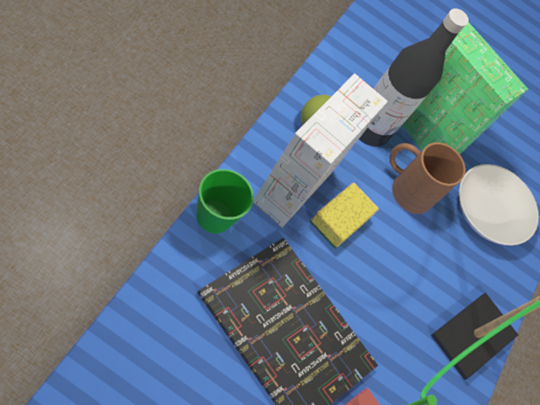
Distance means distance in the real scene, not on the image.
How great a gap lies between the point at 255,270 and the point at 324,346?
0.150 metres

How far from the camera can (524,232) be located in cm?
124.8

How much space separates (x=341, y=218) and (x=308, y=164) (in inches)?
6.79

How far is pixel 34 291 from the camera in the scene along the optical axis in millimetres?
1794

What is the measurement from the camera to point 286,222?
1.124 m

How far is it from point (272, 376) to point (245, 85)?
1.397 meters

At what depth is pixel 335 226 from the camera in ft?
3.678

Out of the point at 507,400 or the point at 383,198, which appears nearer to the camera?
the point at 383,198

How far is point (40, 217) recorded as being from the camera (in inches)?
74.13

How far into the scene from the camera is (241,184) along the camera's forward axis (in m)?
1.069

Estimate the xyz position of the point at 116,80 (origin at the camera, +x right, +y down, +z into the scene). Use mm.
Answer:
(-455, -360, 2134)

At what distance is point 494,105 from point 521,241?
0.251 meters

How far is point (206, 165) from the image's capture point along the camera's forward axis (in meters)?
2.098

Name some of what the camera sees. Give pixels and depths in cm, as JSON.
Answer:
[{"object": "box", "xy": [318, 148], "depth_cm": 96.0}, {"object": "book", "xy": [287, 328], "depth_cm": 105.1}]

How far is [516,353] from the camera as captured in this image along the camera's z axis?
2131 millimetres

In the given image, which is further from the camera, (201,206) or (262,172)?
(262,172)

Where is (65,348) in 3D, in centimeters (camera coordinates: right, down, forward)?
(-49.8, 35.4, 175.7)

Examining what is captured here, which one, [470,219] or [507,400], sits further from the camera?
[507,400]
